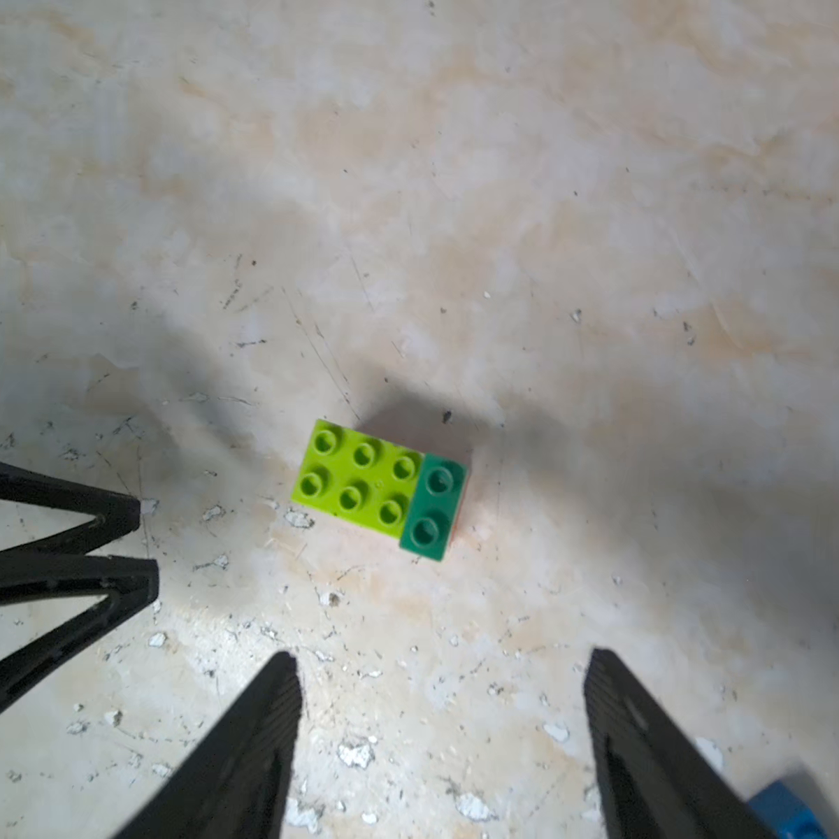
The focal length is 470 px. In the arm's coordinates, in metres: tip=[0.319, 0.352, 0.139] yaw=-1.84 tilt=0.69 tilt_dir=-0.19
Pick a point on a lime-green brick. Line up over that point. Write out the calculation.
Lime-green brick: at (359, 473)
Spot straight below the gripper: (449, 592)
Offset right in the image ≈ -0.032 m
Offset up in the image ≈ 0.045 m
Image right, in the arm's axes = (cos(yaw), sin(yaw)) = (cos(-1.84), sin(-1.84)) = (-0.266, -0.964)
Image up, in the arm's axes = (-sin(yaw), cos(yaw)) = (0.964, -0.266)
Move = offset right * image right + offset up * image up = -0.032 * (-0.266, -0.964) + 0.045 * (0.964, -0.266) = (0.052, 0.019) m
New position = tip + move = (0.319, 0.352) + (0.052, 0.019) = (0.371, 0.371) m
Length of the move = sqrt(0.052^2 + 0.019^2) = 0.055 m
Lined up before the move (within 0.02 m)? 0.055 >= 0.02, so no
